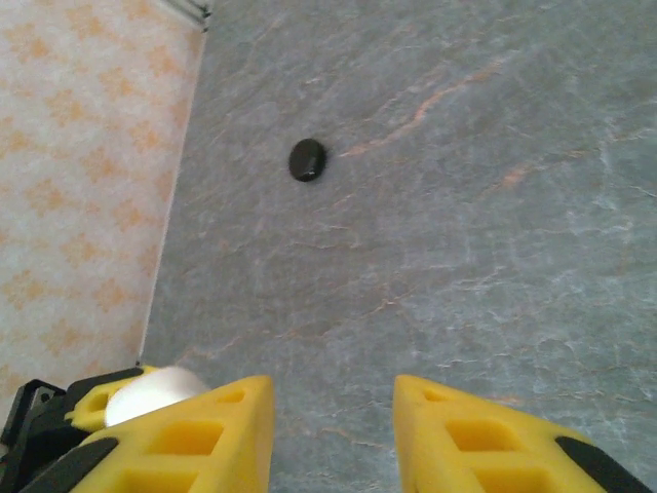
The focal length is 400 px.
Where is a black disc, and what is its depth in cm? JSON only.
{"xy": [307, 160], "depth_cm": 44.4}
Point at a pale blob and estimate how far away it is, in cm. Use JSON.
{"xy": [154, 395], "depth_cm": 18.4}
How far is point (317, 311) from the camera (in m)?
0.422
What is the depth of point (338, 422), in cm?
38.3
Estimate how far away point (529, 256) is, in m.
0.298
